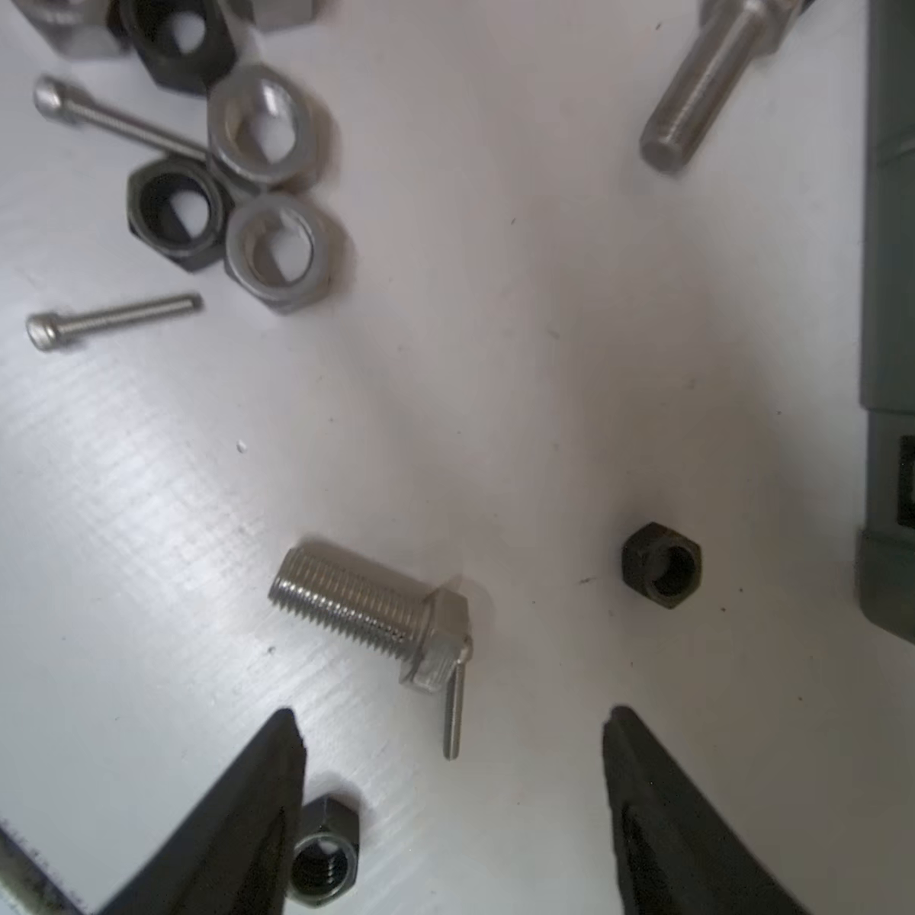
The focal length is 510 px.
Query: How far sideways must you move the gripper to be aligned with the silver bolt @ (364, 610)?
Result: Roughly 2.2 cm left for the silver bolt @ (364, 610).
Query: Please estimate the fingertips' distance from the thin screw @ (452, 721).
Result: It measures 6.5 cm.
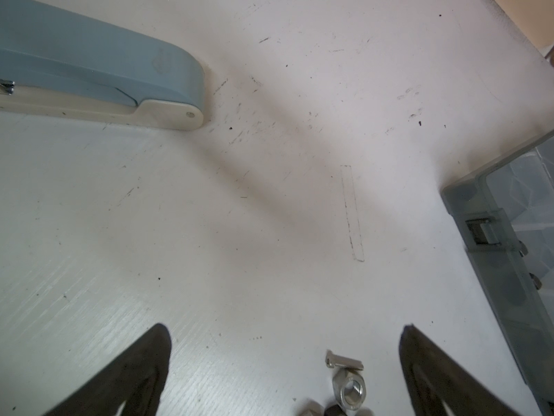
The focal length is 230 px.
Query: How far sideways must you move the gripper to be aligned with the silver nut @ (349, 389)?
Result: Roughly 5.4 cm right for the silver nut @ (349, 389).
